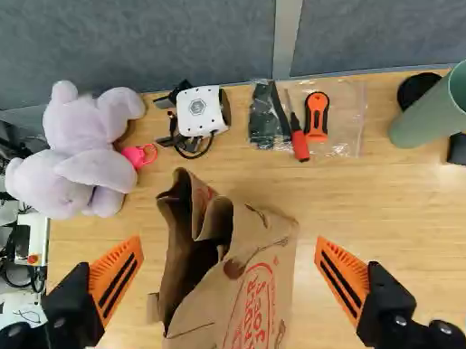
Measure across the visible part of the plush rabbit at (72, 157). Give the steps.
True size ~ 23.9 cm
Edges: (66, 217), (80, 96)
Size in pixels = sqrt((80 - 66)**2 + (217 - 96)**2) = 122 px
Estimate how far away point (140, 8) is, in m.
0.347
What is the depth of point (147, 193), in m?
0.507
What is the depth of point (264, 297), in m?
0.335
